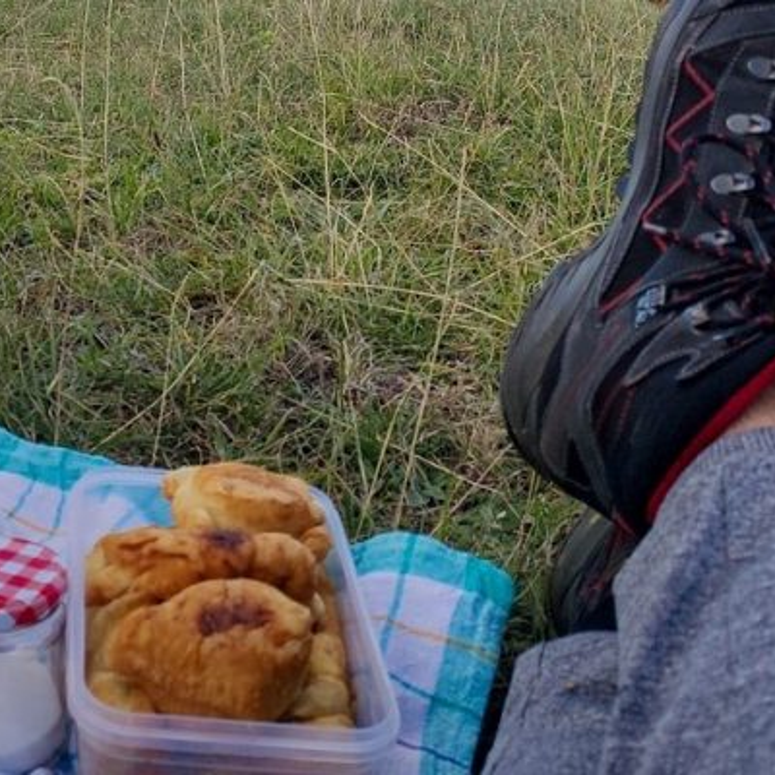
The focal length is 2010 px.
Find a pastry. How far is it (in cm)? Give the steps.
Position in the image: (194, 562)
Opposite edges: (88, 564), (314, 560)
Span in the image = sqrt((314 - 88)^2 + (564 - 560)^2) = 226 px
Actual span: about 10.4 cm
Distance = focal length * actual span / span in the image = 2010 * 10.4 / 226 = 92.5 cm
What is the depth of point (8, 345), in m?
1.278
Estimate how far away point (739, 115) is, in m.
1.022
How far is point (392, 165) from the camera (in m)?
1.543
